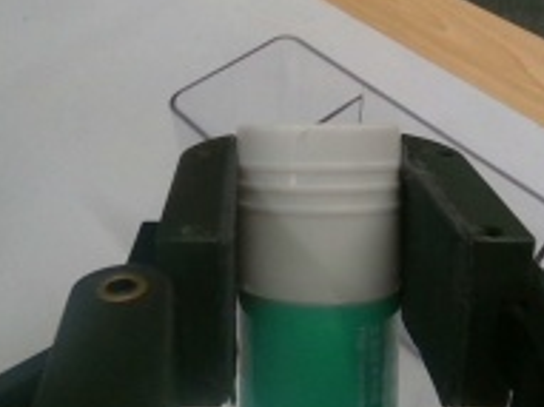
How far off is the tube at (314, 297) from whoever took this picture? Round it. 0.09 m
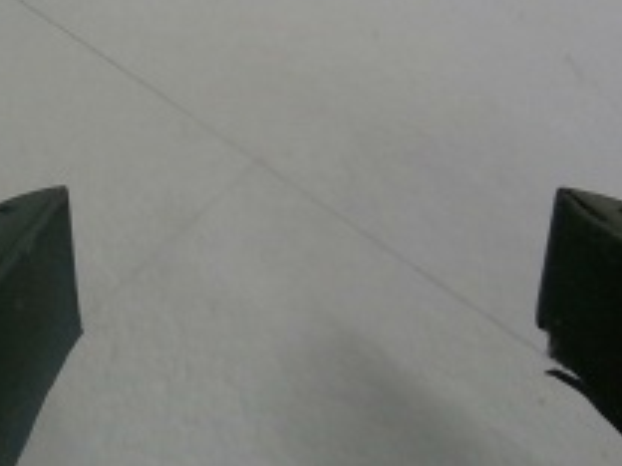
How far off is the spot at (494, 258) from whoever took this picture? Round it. 0.16 m
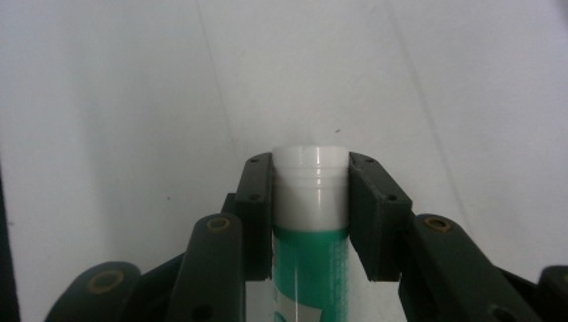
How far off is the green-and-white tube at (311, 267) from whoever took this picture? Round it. 0.08 m
